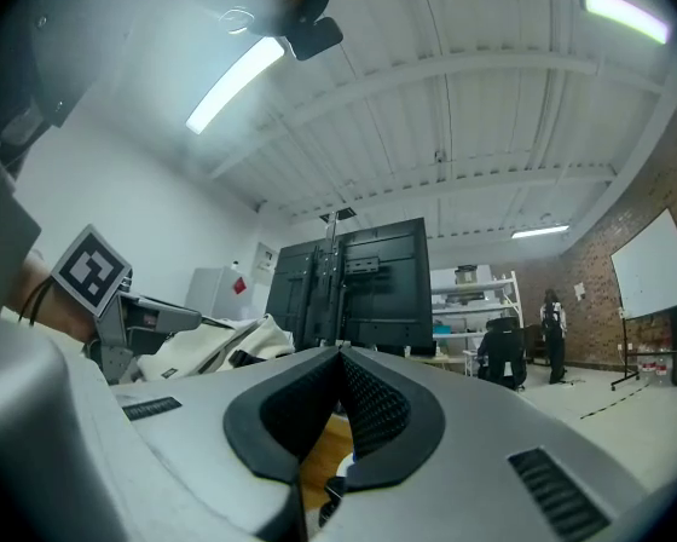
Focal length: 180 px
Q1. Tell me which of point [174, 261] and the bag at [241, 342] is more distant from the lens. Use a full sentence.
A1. Between point [174, 261] and the bag at [241, 342], the one lying at greater depth is point [174, 261].

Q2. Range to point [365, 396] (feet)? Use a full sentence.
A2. In this image, the depth of point [365, 396] is roughly 0.3 ft.

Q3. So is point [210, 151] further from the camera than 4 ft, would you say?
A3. Yes.

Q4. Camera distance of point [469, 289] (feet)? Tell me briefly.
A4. Point [469, 289] sits 9.9 ft from the camera.

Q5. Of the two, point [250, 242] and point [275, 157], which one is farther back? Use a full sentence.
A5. In terms of distance to the camera, between point [250, 242] and point [275, 157] the larger belongs to point [250, 242].

